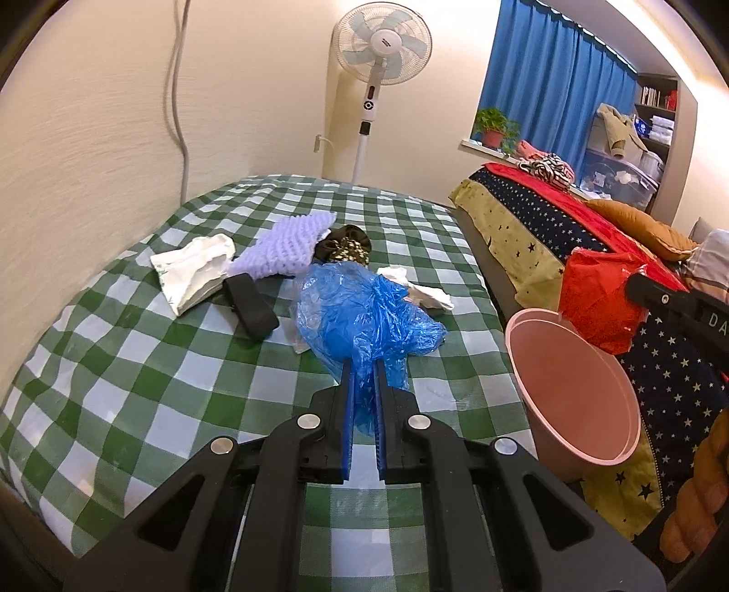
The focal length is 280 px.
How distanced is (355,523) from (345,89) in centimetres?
168.5

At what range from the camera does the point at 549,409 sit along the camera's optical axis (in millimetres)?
383

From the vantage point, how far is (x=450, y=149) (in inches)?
55.16

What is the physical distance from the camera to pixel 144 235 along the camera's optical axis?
0.298m

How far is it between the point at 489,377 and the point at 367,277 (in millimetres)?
153

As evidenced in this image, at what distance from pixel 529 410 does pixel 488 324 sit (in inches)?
4.03

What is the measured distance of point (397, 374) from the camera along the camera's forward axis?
0.126 metres

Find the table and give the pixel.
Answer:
(114, 364)

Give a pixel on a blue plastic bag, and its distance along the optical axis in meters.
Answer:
[365,313], 0.128 meters

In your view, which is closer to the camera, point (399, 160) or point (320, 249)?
point (320, 249)

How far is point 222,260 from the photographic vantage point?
239mm

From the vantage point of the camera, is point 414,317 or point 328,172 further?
point 328,172

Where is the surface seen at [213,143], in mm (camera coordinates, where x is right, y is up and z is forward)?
(-276, 282, 405)

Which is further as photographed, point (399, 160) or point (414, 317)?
point (399, 160)

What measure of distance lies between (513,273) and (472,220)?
1.402 feet

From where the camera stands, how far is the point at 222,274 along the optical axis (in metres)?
0.231

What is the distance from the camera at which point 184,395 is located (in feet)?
0.525

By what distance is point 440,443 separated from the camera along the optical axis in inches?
2.67

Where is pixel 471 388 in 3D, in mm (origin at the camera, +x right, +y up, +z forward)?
(88, -74, 210)
